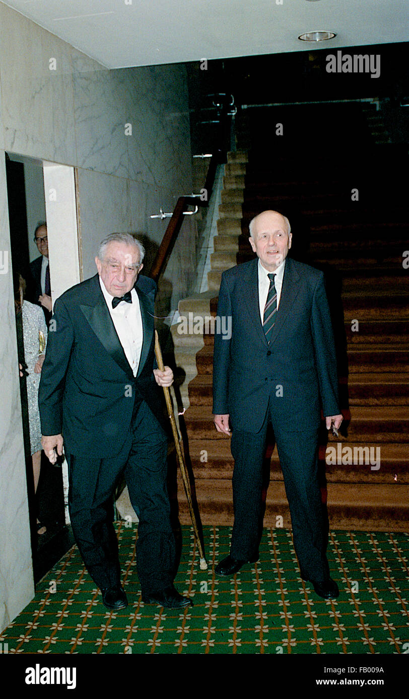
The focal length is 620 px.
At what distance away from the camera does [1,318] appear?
2861 mm

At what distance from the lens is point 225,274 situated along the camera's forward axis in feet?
10.2

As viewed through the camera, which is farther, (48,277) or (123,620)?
(48,277)

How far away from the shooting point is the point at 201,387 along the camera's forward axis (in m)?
4.89

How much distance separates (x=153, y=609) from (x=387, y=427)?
2153 mm

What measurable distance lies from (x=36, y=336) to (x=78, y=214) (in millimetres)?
799

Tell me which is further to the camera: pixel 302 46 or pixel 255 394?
pixel 302 46

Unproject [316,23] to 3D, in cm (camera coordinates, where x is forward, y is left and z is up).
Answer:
(319, -58, 168)

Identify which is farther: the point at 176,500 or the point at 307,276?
the point at 176,500

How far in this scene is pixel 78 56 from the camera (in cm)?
366

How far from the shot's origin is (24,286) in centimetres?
430

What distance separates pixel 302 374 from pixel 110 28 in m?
2.05

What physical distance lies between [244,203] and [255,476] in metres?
4.82

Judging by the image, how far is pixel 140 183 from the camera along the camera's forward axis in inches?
195

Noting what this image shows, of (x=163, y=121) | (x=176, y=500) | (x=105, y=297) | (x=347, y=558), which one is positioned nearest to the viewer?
(x=105, y=297)

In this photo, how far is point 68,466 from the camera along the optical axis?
2998mm

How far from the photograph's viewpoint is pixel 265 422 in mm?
3059

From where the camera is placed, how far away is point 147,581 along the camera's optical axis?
10.0ft

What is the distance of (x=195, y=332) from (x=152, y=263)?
2.48ft

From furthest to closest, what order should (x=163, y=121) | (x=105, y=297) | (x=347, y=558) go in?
(x=163, y=121), (x=347, y=558), (x=105, y=297)

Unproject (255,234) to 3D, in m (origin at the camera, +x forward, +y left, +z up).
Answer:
(2.93, -0.24, 0.55)

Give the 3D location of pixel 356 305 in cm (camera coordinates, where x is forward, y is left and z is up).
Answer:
(535, -132, 38)

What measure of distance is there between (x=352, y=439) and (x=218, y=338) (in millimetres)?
1740
